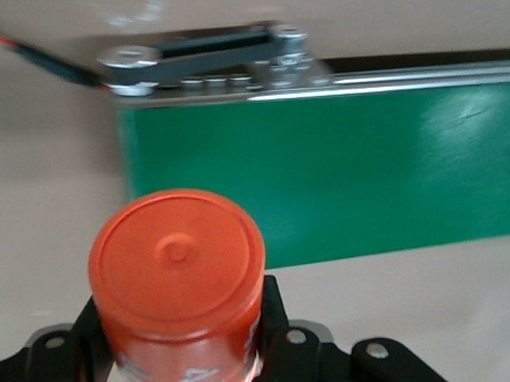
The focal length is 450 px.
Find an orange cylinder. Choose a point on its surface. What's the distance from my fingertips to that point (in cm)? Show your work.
Where the fingertips would meet: pixel (189, 299), depth ≈ 16.4 cm
Orange cylinder: pixel (175, 264), depth ≈ 11.5 cm
Forward = object depth − fingertip depth = 11.5 − 16.4 = -4.9 cm
Right of the fingertips ≈ 0.0 cm
Down from the fingertips ≈ -2.8 cm
Distance = √(forward² + right² + down²) = √((-4.9)² + 0.0² + (-2.8)²) = 5.6 cm
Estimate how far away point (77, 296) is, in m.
0.421
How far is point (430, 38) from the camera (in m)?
0.340
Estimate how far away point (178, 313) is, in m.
0.105
